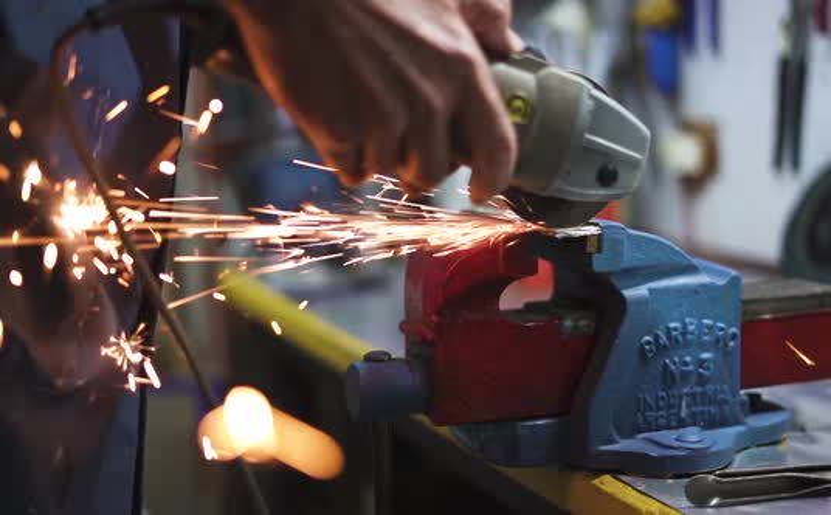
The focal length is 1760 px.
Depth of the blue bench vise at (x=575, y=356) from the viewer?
120.9 cm
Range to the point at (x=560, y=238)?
117.4 cm
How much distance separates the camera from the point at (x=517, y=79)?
107.2 cm
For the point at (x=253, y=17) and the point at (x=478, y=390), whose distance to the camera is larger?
The point at (x=478, y=390)
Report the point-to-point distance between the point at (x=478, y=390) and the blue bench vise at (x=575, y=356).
7.6 cm
